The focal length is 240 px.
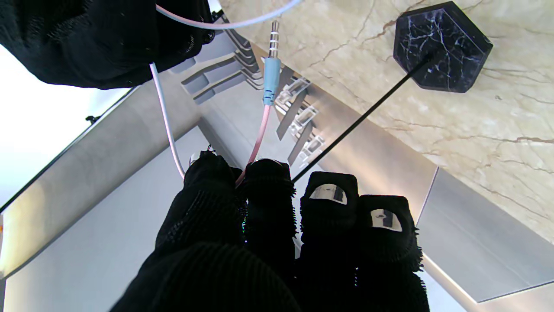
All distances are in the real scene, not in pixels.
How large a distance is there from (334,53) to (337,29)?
0.058 m

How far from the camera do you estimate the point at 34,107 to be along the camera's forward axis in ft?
2.538

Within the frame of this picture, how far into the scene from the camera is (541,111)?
198 mm

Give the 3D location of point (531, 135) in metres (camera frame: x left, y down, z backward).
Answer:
(-0.249, -0.027, -0.221)

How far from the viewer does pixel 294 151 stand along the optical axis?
571mm

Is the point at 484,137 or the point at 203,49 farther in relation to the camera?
the point at 203,49

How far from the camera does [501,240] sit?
357 mm

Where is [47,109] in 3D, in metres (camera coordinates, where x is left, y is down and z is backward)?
(0.757, -0.186, -0.792)

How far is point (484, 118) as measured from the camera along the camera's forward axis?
0.828 feet

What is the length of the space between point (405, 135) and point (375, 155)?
9.1cm

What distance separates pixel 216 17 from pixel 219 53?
0.113m

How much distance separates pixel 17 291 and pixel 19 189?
0.437 meters

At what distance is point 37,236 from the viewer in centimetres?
76.1

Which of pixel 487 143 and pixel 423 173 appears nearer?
pixel 487 143

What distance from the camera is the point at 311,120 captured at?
1.929ft

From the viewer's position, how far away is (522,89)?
19.9 centimetres

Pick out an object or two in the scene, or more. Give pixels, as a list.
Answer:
- pink earphone cable (265, 119)

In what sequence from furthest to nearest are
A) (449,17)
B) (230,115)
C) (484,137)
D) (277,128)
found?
(230,115)
(277,128)
(484,137)
(449,17)
